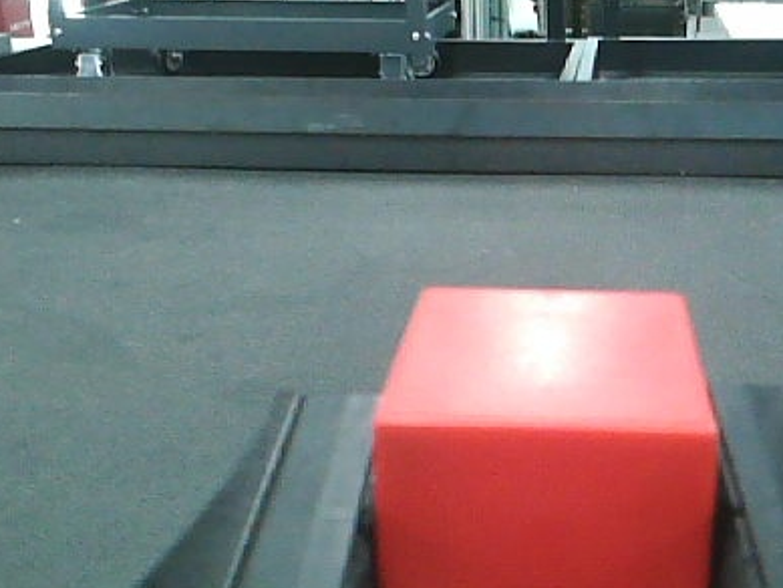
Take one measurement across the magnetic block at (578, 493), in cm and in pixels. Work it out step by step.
Physical size ≈ 3.1 cm
Edges: (373, 493), (719, 493)
Size in pixels = 719 - 373 = 346 px
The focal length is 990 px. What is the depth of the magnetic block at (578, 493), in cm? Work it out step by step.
Depth = focal length * physical size / size in pixels = 990 * 3.1 / 346 = 8.9 cm
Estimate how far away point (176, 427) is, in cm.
56.1
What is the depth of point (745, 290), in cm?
73.9
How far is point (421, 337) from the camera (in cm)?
10.1
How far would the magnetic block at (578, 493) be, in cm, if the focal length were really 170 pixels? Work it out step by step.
Depth = focal length * physical size / size in pixels = 170 * 3.1 / 346 = 1.5 cm
